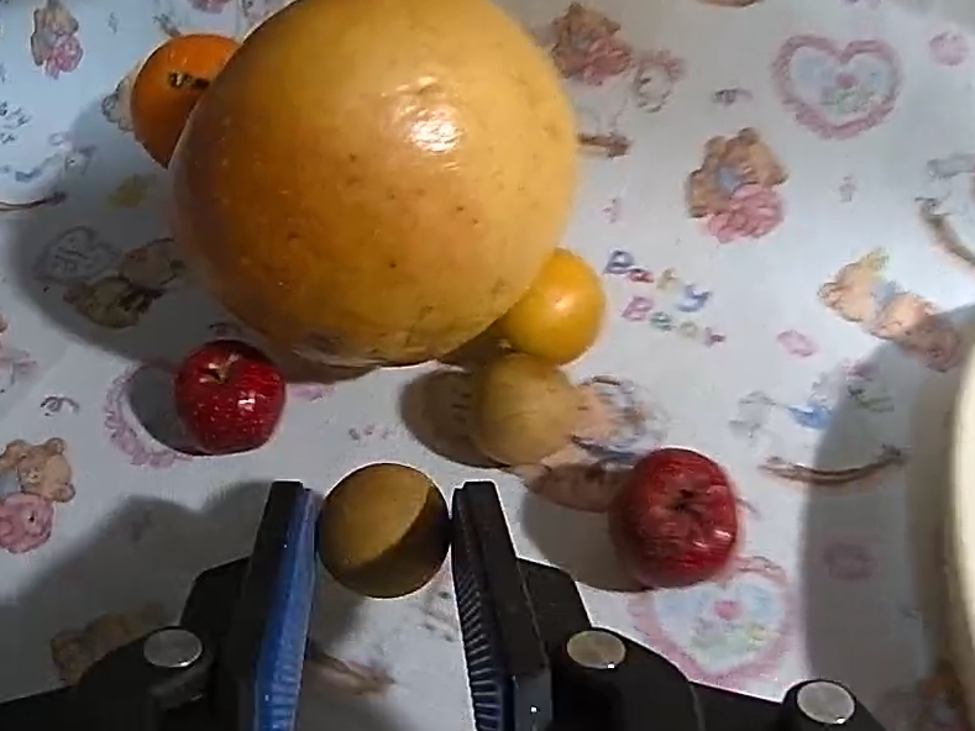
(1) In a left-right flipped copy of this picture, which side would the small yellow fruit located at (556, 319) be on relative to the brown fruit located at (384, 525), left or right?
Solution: left
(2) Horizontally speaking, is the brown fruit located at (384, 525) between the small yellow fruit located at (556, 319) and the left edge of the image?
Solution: yes
